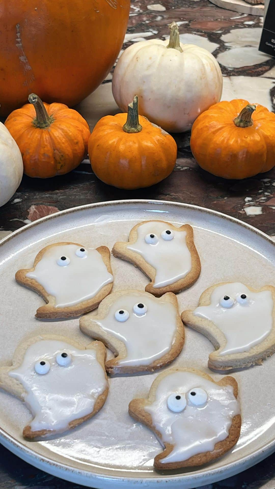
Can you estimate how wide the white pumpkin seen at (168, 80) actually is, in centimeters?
10.2 cm
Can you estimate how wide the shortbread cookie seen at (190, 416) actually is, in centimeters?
7.3 cm
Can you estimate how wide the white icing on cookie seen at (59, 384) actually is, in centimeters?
5.8 cm
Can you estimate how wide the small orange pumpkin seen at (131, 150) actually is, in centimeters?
8.0 cm
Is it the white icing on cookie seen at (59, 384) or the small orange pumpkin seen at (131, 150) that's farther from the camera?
the small orange pumpkin
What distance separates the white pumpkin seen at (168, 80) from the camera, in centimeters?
70.0 cm
